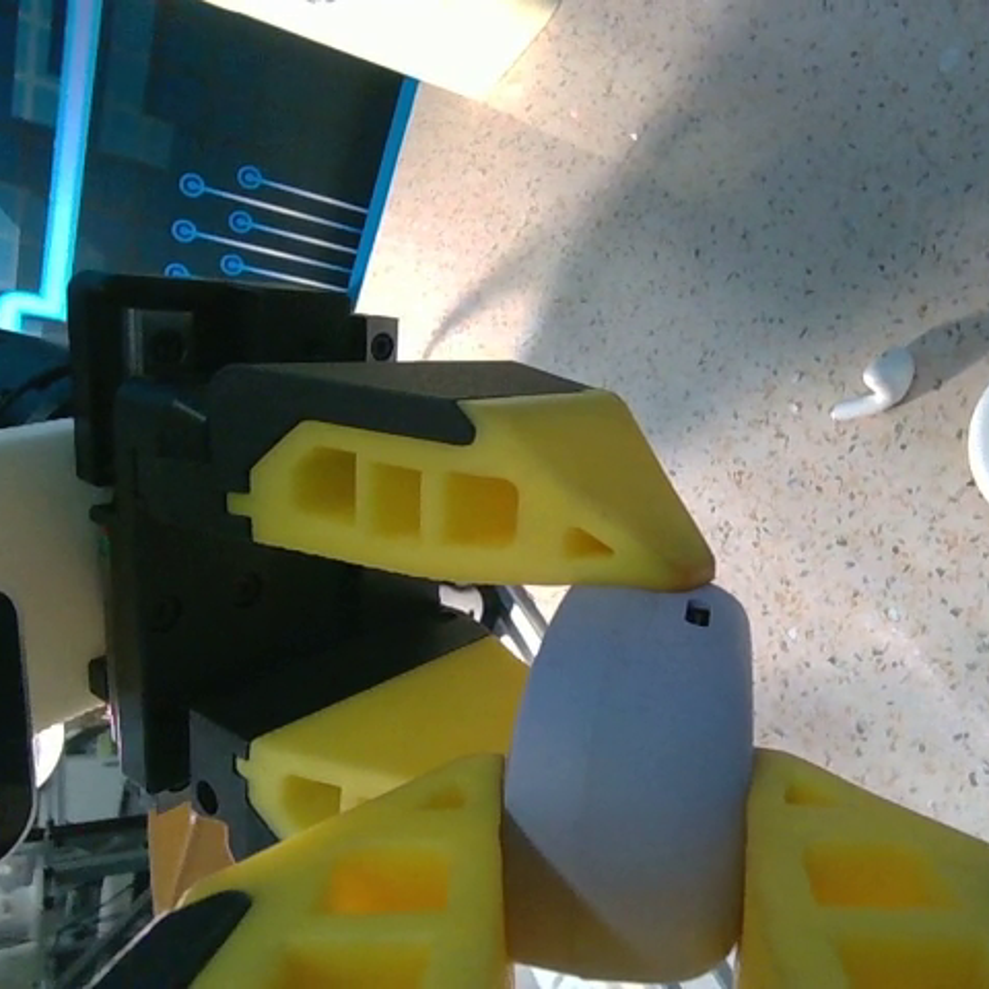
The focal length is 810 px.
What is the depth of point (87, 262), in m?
0.615
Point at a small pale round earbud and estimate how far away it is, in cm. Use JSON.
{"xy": [889, 376], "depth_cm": 24.8}
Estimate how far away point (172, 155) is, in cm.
60.7
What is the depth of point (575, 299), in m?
0.409
